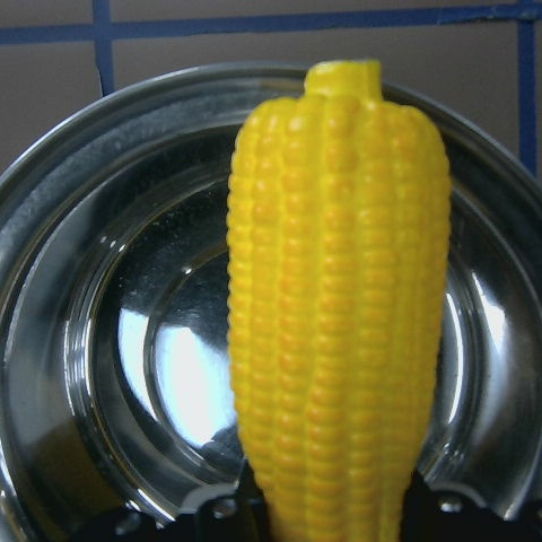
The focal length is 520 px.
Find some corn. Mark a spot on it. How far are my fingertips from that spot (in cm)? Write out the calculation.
Where the fingertips would meet: at (322, 461), depth ≈ 16.0 cm
Corn: at (340, 183), depth ≈ 11.1 cm
Ahead = object depth - fingertip depth = 11.1 - 16.0 = -4.9 cm
Right of the fingertips ≈ 0.0 cm
Down from the fingertips ≈ -7.7 cm
Distance = √(ahead² + right² + down²) = √((-4.9)² + 0.0² + (-7.7)²) = 9.1 cm
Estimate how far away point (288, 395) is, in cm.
12.1
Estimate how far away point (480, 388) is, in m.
0.220
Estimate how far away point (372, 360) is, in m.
0.117
